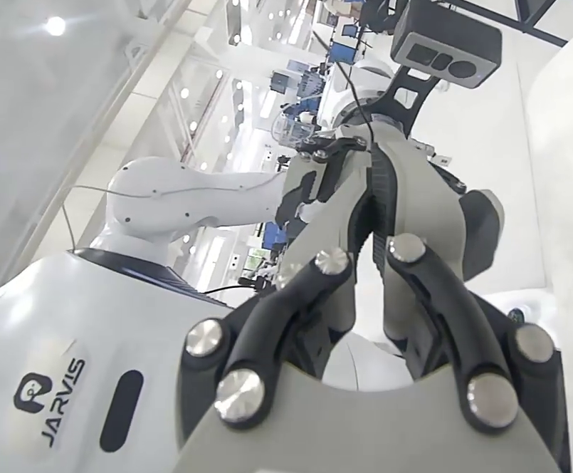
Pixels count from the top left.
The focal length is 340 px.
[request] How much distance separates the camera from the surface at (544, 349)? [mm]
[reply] That's 63 millimeters.
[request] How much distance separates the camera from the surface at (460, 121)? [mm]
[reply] That's 1924 millimeters.
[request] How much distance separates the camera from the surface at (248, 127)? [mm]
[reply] That's 5786 millimeters.
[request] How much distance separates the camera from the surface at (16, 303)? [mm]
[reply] That's 431 millimeters.
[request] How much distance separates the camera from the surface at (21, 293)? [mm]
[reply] That's 441 millimeters.
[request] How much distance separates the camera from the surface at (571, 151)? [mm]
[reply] That's 312 millimeters.
